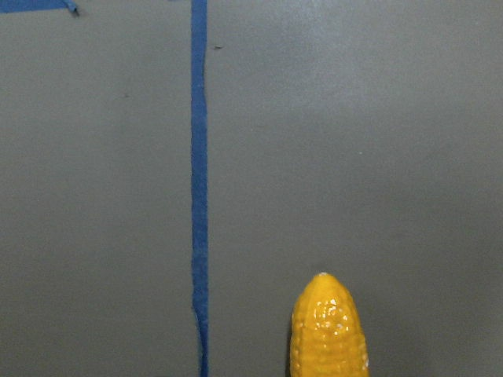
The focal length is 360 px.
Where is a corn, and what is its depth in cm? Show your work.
Pixel: (327, 342)
Edge pixels: (291, 324), (359, 324)
Span in the image = 359 − 291 = 68 px
Physical span ≈ 3.3 cm
Distance = focal length × physical span / span in the image = 360 × 3.3 / 68 = 17.5 cm
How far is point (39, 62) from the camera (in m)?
0.232
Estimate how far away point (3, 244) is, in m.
0.227
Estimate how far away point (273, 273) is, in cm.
21.3
